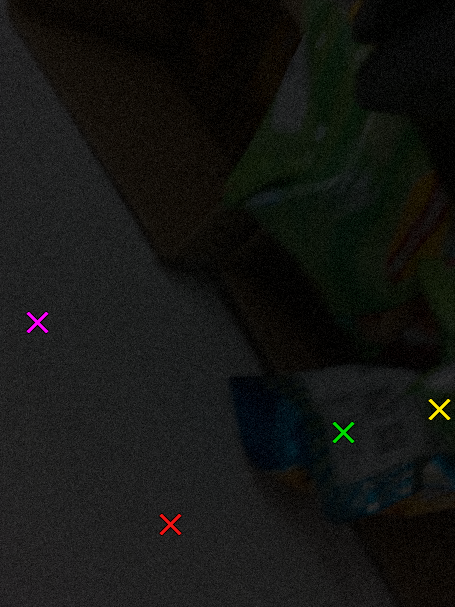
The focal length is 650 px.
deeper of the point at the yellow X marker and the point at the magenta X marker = point at the magenta X marker
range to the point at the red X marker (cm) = 36
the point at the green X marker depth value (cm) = 37
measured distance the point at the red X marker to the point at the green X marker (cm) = 11
